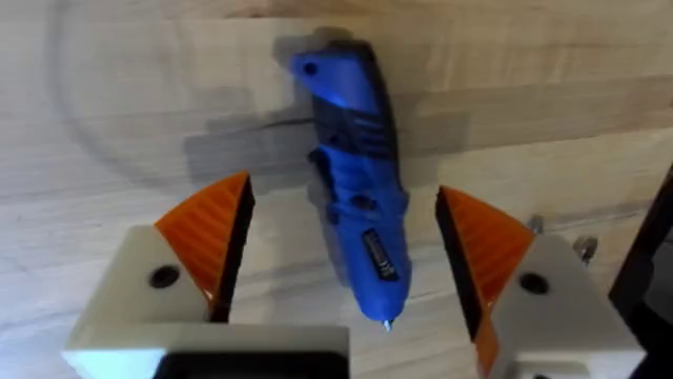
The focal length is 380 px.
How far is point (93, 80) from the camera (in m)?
0.197
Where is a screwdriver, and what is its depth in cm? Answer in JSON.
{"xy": [358, 184], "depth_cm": 22.7}
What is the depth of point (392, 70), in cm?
24.1
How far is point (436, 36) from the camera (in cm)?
23.8
